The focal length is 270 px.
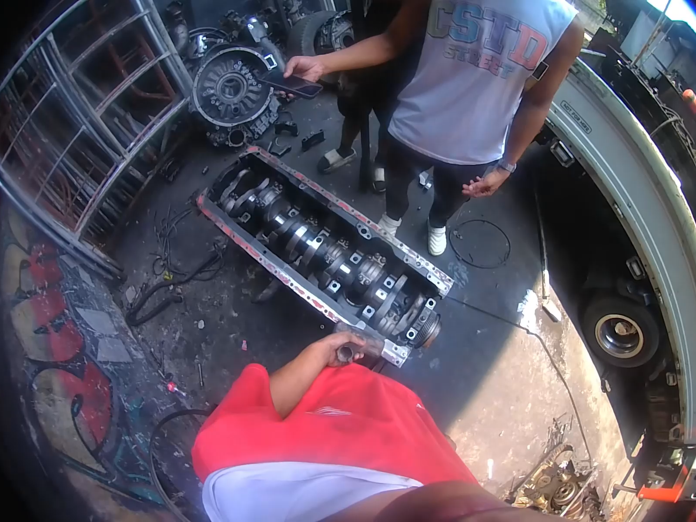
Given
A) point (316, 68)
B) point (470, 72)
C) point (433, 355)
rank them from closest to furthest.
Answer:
point (470, 72)
point (316, 68)
point (433, 355)

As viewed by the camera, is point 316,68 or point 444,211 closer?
point 316,68

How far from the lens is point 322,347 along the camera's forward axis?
551 millimetres

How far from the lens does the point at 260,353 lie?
1.29 metres

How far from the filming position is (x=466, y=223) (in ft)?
5.12

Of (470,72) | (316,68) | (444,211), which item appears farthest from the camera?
(444,211)

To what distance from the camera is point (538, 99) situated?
1.522 ft

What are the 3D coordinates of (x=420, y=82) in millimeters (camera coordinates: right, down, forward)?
(186, -480, 582)

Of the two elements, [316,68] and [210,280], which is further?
[210,280]

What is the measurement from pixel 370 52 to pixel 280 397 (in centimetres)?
84.2

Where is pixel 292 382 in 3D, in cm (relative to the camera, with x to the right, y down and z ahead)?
(-10.7, 22.8, 46.2)

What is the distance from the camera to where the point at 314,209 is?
106.7 cm

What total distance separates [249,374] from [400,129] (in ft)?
2.58

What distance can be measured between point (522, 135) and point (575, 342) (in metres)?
1.70

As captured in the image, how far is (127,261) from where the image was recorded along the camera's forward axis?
1.37 metres

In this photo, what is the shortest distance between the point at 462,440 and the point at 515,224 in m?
1.45

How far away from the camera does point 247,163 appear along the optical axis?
3.440 feet

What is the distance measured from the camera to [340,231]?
1.06m

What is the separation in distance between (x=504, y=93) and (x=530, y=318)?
145.4 cm

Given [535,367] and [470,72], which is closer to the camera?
[470,72]

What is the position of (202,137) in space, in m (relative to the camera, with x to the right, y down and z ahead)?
(-1.065, -0.880, 1.572)

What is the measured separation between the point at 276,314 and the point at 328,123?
4.375 feet

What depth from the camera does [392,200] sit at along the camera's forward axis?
4.592 ft
